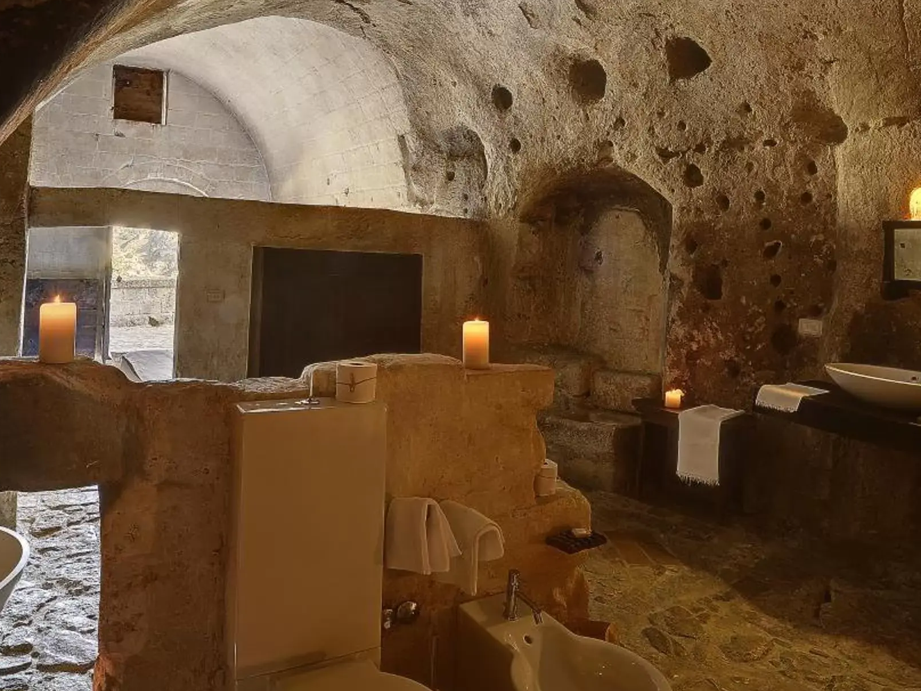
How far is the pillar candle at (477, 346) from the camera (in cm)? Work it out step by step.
Edge pixels: (476, 319), (476, 368)
Real size ~ 24.0 cm
Size in pixels = 368 - 319 = 49 px
Focal length ~ 710 px
Depth = focal length * real size / size in pixels = 710 * 24.0 / 49 = 347.8 cm
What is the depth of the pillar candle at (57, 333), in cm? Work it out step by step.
Edge pixels: (57, 295), (57, 363)
Real size ~ 26.5 cm
Size in pixels = 363 - 295 = 68 px
Depth = focal length * real size / size in pixels = 710 * 26.5 / 68 = 276.7 cm
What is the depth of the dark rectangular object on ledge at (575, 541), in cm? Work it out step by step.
Edge pixels: (544, 541), (607, 541)
Real size ~ 30.7 cm
Size in pixels = 607 - 544 = 63 px
Depth = focal length * real size / size in pixels = 710 * 30.7 / 63 = 346.0 cm
